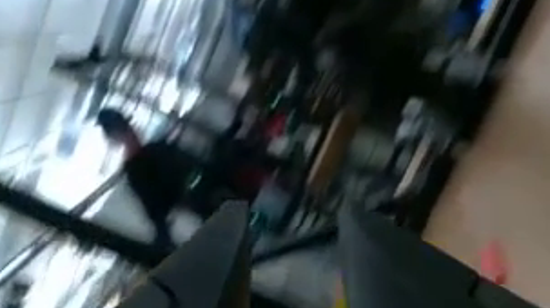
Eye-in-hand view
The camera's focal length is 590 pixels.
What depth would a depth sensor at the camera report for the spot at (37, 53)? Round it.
about 4.2 m

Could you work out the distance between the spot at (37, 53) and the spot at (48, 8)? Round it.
about 0.4 m

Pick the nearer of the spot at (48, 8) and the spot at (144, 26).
the spot at (48, 8)

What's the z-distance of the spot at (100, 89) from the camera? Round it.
about 4.6 m

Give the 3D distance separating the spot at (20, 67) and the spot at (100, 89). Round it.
about 0.7 m

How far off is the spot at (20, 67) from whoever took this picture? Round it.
about 4.0 m

